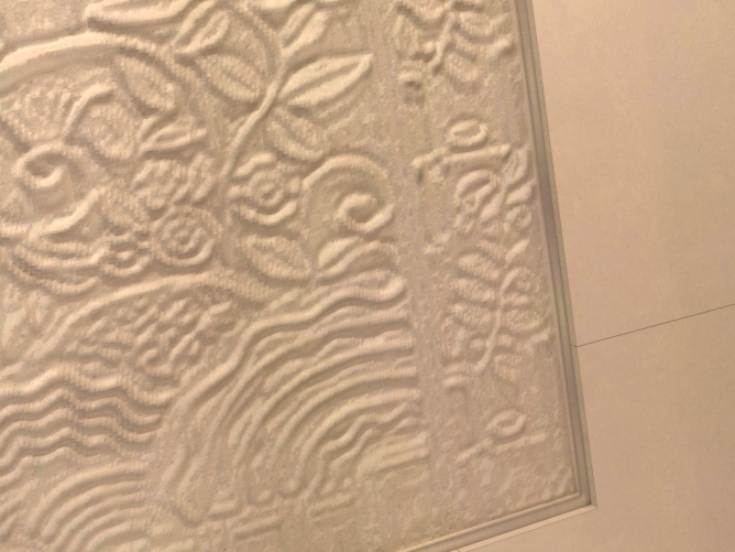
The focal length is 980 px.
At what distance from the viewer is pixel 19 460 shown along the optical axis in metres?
1.16

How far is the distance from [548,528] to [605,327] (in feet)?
0.96

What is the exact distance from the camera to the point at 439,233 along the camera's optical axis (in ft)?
4.30

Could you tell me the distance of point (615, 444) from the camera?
1420mm

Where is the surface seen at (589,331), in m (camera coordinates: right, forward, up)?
(0.31, 1.38, -0.08)

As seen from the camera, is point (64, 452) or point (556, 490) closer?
point (64, 452)

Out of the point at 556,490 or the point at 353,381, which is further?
the point at 556,490

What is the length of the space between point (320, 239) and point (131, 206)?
0.24m

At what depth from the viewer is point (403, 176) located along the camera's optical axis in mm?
1284

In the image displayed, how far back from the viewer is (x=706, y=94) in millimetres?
1400

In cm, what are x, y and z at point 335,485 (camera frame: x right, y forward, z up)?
(-4, 131, -28)

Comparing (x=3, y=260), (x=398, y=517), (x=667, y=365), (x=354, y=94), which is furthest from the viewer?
(x=667, y=365)

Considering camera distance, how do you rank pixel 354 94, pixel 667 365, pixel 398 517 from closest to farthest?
pixel 354 94 → pixel 398 517 → pixel 667 365

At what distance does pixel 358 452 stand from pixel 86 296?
0.41 m

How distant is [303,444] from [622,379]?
47cm

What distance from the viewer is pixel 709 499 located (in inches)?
58.7

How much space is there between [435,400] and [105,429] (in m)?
0.44

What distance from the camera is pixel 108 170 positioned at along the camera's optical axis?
1.15 metres

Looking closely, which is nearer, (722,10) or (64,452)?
(64,452)

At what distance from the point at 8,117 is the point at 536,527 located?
2.91 feet

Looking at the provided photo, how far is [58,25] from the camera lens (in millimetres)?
1113

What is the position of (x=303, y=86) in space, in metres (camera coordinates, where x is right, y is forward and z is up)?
(-0.08, 1.22, 0.24)

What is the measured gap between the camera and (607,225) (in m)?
1.37
